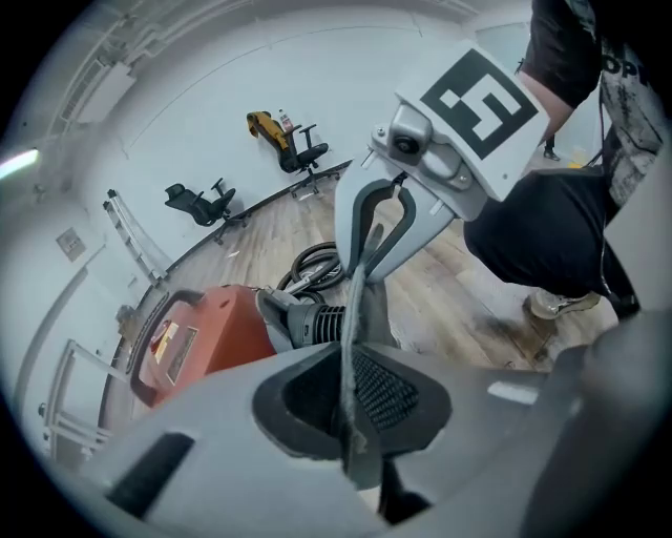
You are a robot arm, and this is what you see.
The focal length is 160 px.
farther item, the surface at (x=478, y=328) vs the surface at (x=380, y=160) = The surface at (x=478, y=328).
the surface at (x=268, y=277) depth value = 88cm.
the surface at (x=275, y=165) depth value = 182cm.
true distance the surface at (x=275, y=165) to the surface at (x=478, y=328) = 248cm.
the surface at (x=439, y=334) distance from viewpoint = 39cm.
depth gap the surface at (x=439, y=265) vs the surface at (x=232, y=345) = 45cm.
